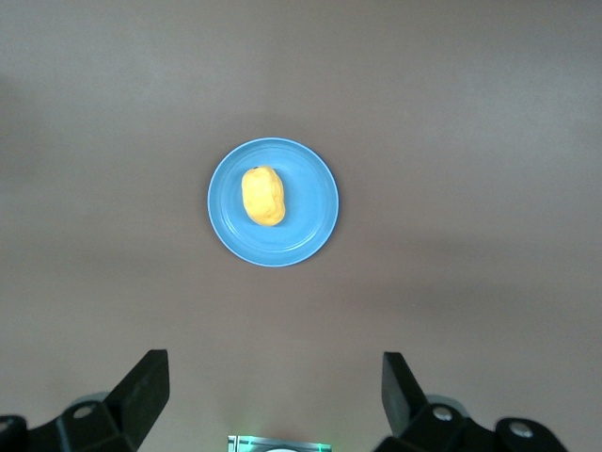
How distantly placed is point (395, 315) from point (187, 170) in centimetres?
41.3

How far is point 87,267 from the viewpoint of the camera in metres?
0.602

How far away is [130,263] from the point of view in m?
0.600

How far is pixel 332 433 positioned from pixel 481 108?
60.9cm

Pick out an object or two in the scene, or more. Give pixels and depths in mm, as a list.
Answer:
- potato (263, 197): 525 mm

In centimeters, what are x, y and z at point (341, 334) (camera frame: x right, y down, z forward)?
(6.6, 18.3, 62.2)

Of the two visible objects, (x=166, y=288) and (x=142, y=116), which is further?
(x=166, y=288)

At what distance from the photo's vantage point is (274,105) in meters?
0.541

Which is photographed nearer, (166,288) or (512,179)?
(512,179)

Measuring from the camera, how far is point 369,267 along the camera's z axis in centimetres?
59.4

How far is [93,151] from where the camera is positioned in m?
0.559

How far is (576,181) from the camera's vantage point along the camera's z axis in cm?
55.8

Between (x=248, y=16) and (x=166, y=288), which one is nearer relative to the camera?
(x=248, y=16)

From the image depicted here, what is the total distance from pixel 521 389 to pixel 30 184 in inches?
35.25

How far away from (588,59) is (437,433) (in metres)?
0.639

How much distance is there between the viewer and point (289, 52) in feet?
1.719

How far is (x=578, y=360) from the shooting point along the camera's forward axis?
62.4 centimetres

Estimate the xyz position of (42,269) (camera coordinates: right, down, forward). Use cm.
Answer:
(-43.7, 7.1, 60.4)
